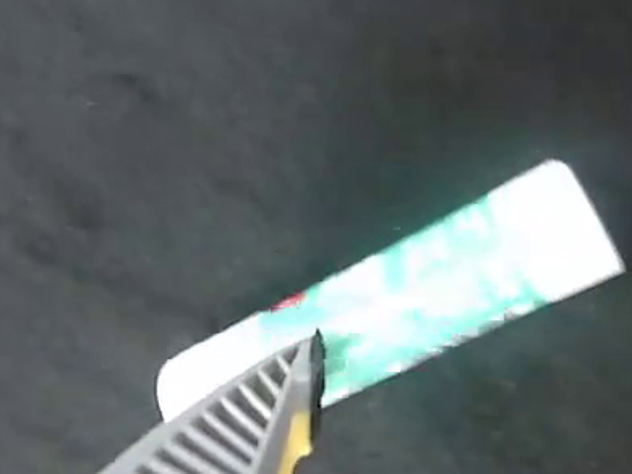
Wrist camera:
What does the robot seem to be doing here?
It seems to be reaching with its gripper for the long object, perhaps to pick it up.
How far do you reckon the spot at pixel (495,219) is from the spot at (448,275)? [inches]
Somewhere around 0.5 inches.
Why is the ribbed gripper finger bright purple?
It isn't purple; the ribbed finger is grey, with a bit of yellow beside it.
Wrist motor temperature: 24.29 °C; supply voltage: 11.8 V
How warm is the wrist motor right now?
The wrist motor is at 24.29 °C.
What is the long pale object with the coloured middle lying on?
A dark surface
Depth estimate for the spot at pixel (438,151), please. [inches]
The spot at pixel (438,151) sits about 5.2 inches away.
